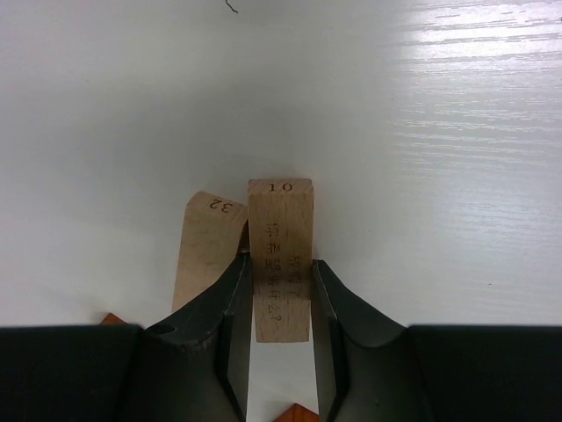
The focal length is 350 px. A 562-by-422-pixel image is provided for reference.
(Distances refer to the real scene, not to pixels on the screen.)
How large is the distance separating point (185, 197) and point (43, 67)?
0.07 meters

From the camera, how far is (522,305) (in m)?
0.14

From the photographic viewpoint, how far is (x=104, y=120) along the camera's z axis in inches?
5.44

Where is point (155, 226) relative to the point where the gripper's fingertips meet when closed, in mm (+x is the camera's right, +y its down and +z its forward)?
(-58, -16, 10)

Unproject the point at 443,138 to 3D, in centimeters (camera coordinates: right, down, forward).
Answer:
(5.4, -2.7, 11.9)

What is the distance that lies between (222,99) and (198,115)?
0.038 ft

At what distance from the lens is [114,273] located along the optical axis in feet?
0.59

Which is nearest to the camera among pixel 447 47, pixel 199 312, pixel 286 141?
pixel 199 312

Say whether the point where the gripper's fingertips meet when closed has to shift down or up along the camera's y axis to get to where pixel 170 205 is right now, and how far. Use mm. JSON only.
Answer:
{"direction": "up", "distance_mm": 26}

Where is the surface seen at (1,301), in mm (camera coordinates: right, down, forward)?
(-174, 52, 208)

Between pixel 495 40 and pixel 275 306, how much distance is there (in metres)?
0.12

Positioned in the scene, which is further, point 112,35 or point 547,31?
point 112,35

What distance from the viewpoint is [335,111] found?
0.396 ft

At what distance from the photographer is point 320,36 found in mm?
110

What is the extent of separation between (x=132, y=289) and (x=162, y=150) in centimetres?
8.5

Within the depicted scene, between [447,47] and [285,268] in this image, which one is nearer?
[447,47]

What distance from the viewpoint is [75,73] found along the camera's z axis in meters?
0.13

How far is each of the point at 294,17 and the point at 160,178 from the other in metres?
0.08

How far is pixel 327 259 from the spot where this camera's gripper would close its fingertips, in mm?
20

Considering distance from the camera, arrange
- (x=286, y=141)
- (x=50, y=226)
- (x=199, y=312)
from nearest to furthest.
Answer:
(x=199, y=312) < (x=286, y=141) < (x=50, y=226)

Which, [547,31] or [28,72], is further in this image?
[28,72]

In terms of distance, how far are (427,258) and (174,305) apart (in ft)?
0.37

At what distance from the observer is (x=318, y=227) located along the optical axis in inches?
5.69

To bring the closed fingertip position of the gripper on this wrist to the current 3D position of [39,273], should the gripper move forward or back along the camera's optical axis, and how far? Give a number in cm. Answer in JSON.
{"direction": "forward", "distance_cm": 4.1}

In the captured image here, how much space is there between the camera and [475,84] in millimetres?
109

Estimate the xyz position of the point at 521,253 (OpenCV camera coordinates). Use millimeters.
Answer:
(92, 15, 134)

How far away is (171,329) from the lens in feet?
0.24
